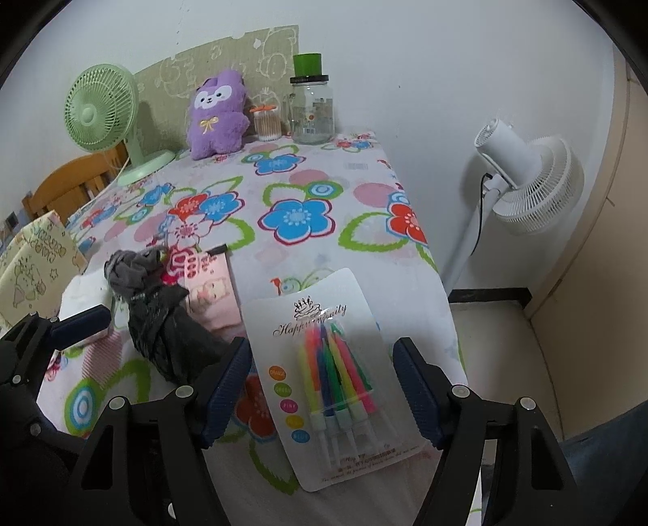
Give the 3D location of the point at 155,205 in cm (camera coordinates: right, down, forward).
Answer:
(-25.6, -11.0, 31.0)

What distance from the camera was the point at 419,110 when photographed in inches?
18.48

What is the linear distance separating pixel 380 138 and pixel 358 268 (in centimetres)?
48.9

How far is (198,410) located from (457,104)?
707 mm

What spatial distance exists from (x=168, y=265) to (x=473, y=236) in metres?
0.642

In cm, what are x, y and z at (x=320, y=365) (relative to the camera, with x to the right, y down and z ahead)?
(-0.1, 4.5, 12.0)

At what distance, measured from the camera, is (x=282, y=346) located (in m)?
0.131

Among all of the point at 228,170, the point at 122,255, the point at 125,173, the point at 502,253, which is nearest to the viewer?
the point at 122,255

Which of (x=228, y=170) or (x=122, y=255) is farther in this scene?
(x=228, y=170)

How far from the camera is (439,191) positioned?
627 mm

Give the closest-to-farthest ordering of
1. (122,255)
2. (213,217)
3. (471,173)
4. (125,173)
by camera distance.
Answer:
1. (122,255)
2. (213,217)
3. (125,173)
4. (471,173)

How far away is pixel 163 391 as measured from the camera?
0.422 feet

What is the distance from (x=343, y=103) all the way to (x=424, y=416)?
608 millimetres

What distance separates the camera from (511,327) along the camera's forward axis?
91.5 centimetres

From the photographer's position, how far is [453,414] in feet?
0.201

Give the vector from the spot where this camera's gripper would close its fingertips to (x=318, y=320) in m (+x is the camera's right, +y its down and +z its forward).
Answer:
(-0.003, -0.013, 0.007)

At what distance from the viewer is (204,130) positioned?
401 mm

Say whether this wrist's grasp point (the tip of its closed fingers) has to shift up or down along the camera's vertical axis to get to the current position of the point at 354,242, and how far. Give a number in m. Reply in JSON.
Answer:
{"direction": "up", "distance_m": 0.068}

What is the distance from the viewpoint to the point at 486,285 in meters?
0.934

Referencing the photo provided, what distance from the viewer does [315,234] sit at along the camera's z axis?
0.232 metres

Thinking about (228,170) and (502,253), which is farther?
(502,253)

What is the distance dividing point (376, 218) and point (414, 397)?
19.7cm

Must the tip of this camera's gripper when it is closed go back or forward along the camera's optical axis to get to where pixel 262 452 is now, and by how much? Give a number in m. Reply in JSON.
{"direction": "back", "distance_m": 0.022}

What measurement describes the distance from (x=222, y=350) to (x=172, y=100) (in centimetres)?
67.9

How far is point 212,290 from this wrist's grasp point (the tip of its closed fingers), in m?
0.100

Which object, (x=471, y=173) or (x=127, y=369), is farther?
(x=471, y=173)

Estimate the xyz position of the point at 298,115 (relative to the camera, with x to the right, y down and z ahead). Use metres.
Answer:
(-0.043, -0.298, 0.387)
